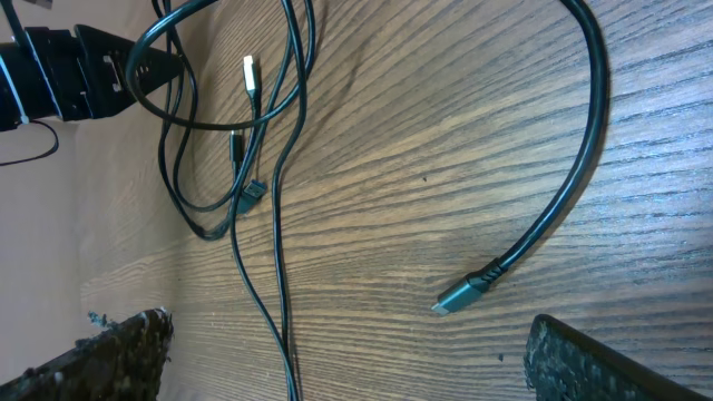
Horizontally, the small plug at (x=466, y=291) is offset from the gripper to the right.
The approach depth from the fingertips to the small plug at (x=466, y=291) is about 0.059 metres.
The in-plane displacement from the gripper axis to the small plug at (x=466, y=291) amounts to 0.050 metres to the right and 0.034 metres down.
